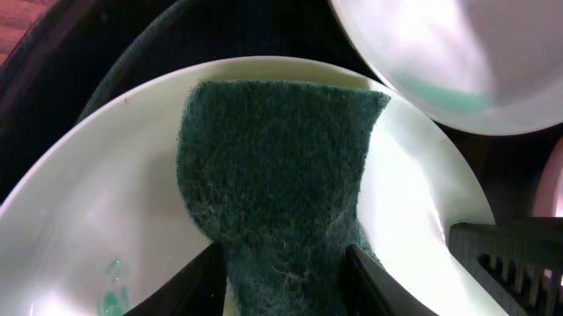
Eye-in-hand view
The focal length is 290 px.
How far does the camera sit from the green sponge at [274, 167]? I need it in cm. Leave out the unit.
9.1
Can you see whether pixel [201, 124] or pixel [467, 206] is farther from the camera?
pixel [467, 206]
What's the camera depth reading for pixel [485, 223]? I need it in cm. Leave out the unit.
11.9
